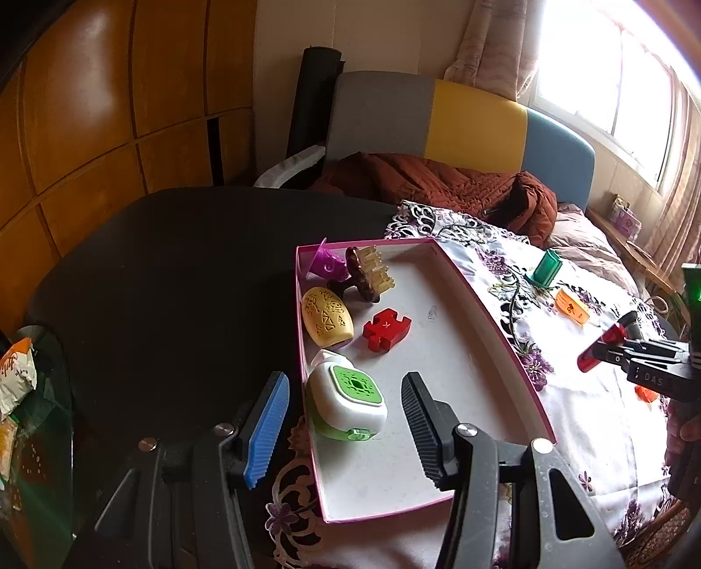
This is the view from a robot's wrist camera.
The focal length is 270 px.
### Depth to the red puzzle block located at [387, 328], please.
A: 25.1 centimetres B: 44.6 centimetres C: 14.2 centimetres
A: 25.1 centimetres

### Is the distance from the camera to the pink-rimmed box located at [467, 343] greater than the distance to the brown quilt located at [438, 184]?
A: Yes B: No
B: No

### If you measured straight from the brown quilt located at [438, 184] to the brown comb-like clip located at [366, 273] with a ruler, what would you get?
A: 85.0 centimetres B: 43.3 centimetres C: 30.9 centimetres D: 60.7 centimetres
D: 60.7 centimetres

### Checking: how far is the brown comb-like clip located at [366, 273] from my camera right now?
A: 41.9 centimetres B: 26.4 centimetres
B: 26.4 centimetres

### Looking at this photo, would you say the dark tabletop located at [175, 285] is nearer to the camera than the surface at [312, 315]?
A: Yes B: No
B: No

